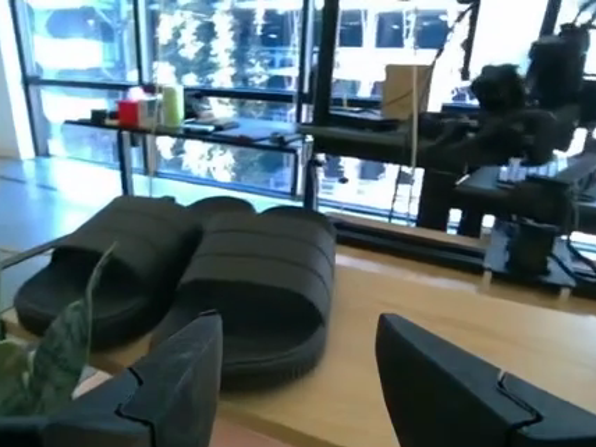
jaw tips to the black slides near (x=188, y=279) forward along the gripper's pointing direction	153 mm
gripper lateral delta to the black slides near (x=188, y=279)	left by 55 mm
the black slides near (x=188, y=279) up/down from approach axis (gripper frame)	down by 49 mm
